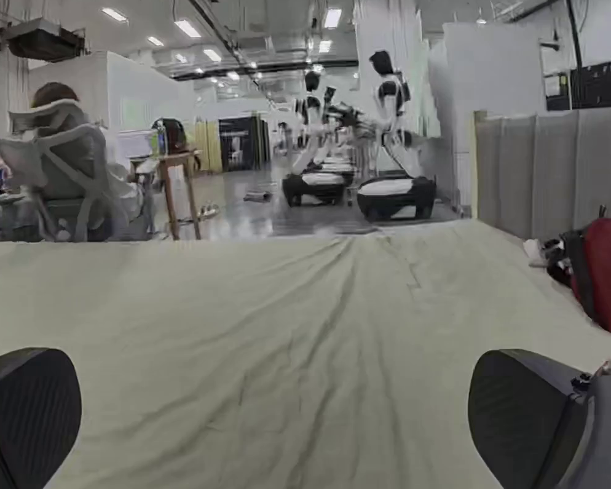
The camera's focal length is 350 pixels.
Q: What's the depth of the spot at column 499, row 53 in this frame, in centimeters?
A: Roughly 256.2 centimeters.
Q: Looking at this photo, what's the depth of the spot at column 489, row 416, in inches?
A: Approximately 3.6 inches.
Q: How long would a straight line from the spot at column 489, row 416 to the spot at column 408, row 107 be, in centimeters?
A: It comes to 339.1 centimeters.
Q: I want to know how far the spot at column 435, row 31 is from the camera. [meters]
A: The depth is 5.635 meters.
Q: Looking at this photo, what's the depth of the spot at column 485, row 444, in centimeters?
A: The depth is 8.7 centimeters.
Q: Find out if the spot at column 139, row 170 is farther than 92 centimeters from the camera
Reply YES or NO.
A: YES
